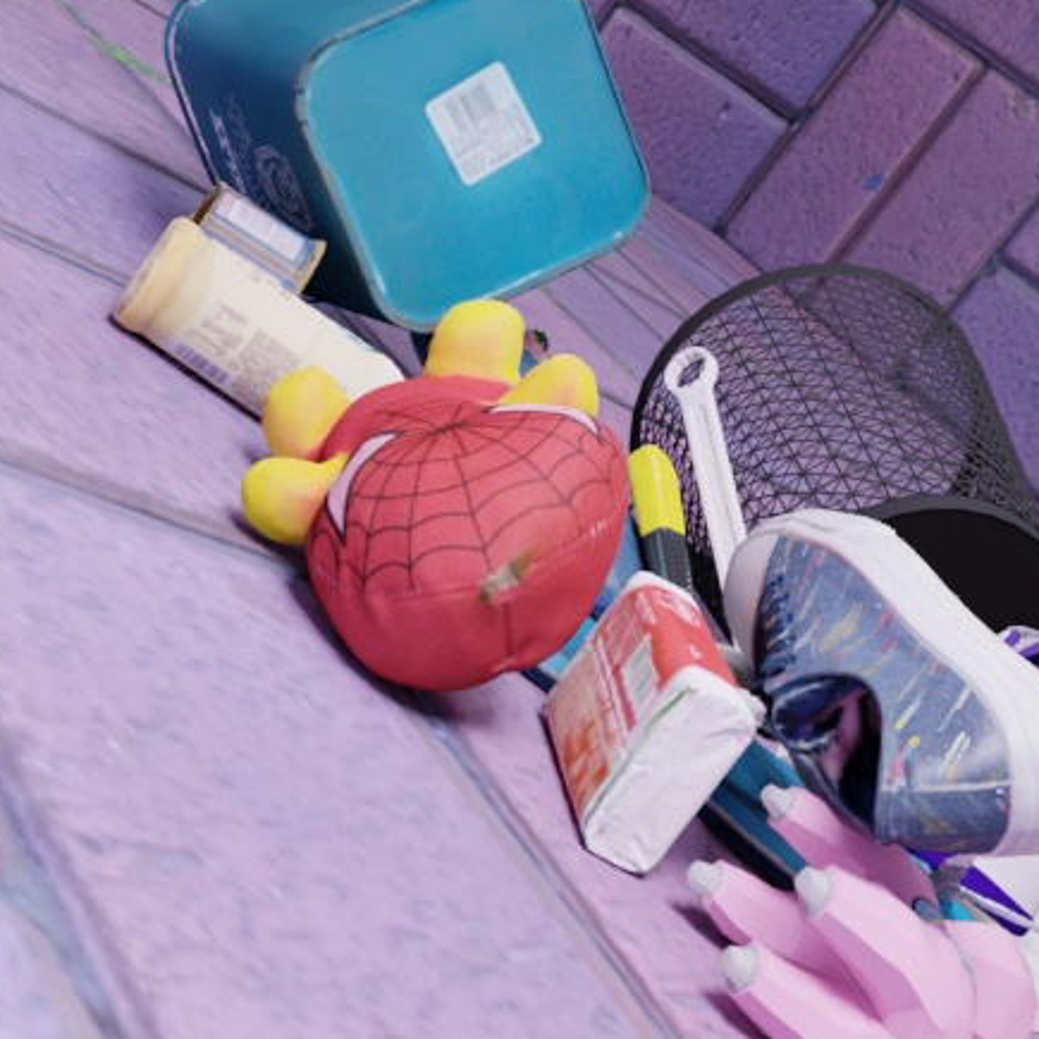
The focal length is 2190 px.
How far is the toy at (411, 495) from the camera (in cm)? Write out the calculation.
Opposite edges: (248, 524), (595, 379)
Physical size across the view ≈ 14.8 cm
Size in pixels = √((595 − 248)² + (524 − 379)²) = 376 px
Distance = focal length × physical size / size in pixels = 2190 × 14.8 / 376 = 86.2 cm
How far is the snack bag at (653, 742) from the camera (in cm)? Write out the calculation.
Opposite edges: (714, 630), (572, 814)
Physical size across the view ≈ 9.0 cm
Size in pixels = √((714 − 572)² + (814 − 630)²) = 232 px
Distance = focal length × physical size / size in pixels = 2190 × 9.0 / 232 = 85.0 cm
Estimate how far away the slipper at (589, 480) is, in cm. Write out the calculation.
Opposite edges: (495, 302), (568, 594)
Physical size across the view ≈ 15.4 cm
Size in pixels = √((568 − 495)² + (594 − 302)²) = 301 px
Distance = focal length × physical size / size in pixels = 2190 × 15.4 / 301 = 112.0 cm
